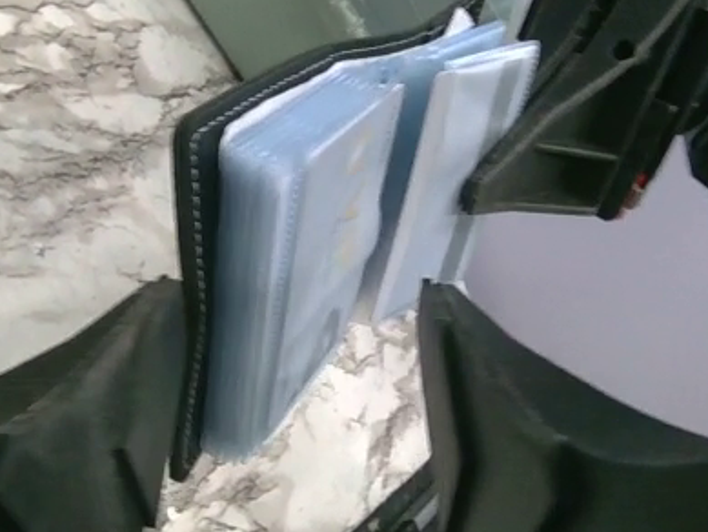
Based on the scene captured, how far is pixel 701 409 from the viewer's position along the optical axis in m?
0.74

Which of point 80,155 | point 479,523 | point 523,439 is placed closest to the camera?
point 523,439

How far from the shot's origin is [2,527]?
7.0 centimetres

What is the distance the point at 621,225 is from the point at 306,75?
0.65m

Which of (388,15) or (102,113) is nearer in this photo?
(102,113)

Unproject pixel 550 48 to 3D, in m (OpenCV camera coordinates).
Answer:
(0.071, -0.079, 0.254)

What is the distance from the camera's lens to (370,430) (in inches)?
21.42

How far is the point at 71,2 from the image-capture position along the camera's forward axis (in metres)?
0.40

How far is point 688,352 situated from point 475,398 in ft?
2.34

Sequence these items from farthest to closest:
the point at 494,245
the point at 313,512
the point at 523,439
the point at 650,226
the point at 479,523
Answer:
the point at 494,245
the point at 650,226
the point at 313,512
the point at 479,523
the point at 523,439

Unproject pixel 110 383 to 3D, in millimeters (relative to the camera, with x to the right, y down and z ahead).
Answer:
(-34, 16, 100)

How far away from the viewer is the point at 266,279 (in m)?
0.15

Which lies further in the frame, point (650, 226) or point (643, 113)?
point (650, 226)

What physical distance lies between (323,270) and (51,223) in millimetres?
225

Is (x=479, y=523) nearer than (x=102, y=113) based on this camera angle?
Yes

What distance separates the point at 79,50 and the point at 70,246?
120 mm

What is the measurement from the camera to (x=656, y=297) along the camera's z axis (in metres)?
0.74

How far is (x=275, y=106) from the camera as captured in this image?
5.88 inches

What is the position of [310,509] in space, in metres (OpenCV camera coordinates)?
(-0.028, 0.151, 0.457)

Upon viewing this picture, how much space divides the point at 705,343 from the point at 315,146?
694 mm

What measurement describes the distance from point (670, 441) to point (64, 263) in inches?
12.84

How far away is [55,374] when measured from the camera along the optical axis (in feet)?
0.31

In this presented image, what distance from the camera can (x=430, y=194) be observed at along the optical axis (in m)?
0.22
